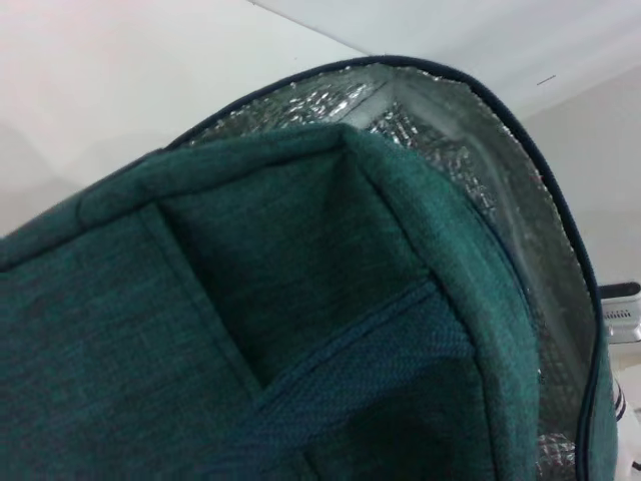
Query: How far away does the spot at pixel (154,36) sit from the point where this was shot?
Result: 438 mm.
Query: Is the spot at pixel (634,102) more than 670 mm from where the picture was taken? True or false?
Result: True.
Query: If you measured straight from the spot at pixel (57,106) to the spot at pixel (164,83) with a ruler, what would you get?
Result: 100 mm.
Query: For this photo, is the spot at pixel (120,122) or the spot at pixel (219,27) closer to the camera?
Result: The spot at pixel (120,122).
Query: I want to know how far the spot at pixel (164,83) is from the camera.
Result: 428 mm.
